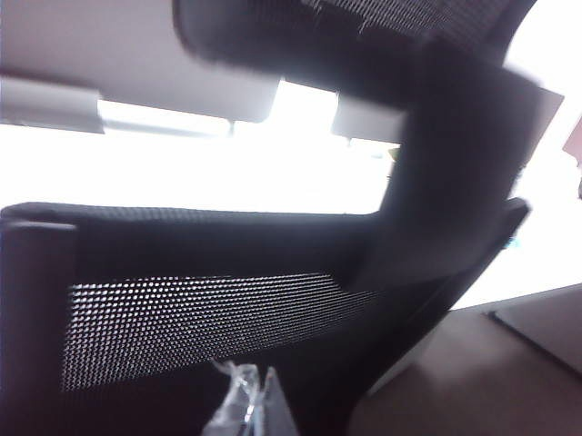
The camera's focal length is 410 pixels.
The spot at pixel [544, 238] has a depth from the camera of 1.097 m.
The z-distance from the camera to the spot at pixel [121, 34] is 0.866 m.
The distance between the lens and the spot at pixel [169, 24] is 0.903 m.
From the lens, the spot at pixel [96, 368] is about 0.237 m away.
In camera coordinates, the spot at pixel [486, 407] has a depth of 1.527 m.
Seen from the camera, the spot at pixel [248, 121] lies at a depth of 1.147 m.
From the viewpoint of this photo, the spot at pixel [183, 281] is 0.213 m away.
